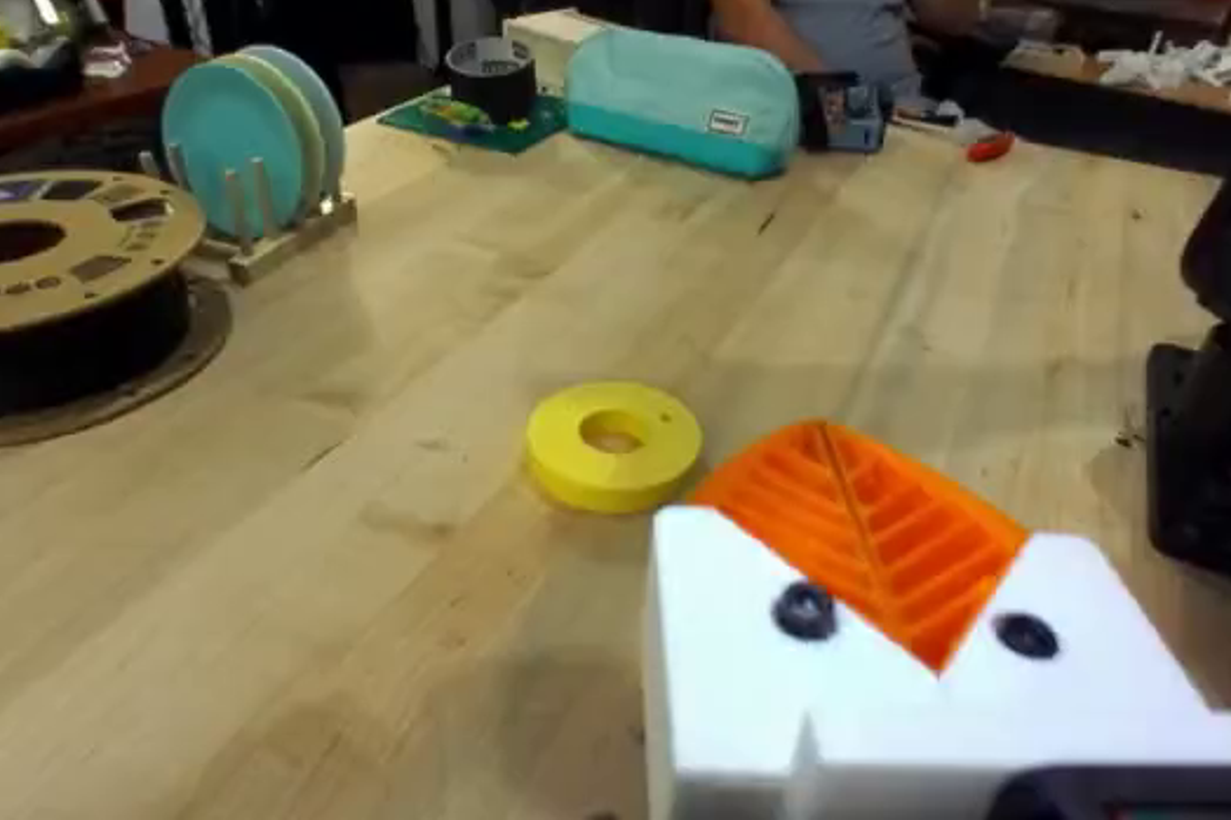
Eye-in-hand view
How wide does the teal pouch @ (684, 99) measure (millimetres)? I'd put it at 102 millimetres.
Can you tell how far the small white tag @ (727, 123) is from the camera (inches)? The depth is 29.4 inches.
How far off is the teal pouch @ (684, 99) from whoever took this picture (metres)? It's 0.761 metres away.
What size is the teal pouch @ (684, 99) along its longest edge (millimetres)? It comes to about 225 millimetres.
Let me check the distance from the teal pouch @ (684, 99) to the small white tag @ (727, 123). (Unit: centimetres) About 4.6 centimetres apart.
